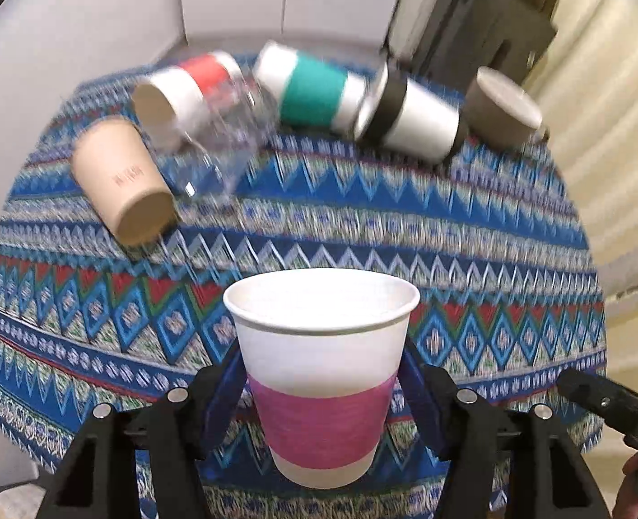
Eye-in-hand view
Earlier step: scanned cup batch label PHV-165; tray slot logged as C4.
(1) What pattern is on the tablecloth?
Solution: Rows of zigzags, diamonds and triangles
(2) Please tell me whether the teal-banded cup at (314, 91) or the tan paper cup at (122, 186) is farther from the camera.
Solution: the teal-banded cup
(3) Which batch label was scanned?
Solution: The scanned batch label was PHV-165.
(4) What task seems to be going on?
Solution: The gripper seems to be picking up or placing a paper cup on a table with other cups.
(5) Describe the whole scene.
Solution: A black two-fingered gripper is around an upright white paper cup with a pink band. Behind it, several other cups, most lying on their sides, are spread over a table with a patterned blue cloth. A cream curtain hangs at the right.
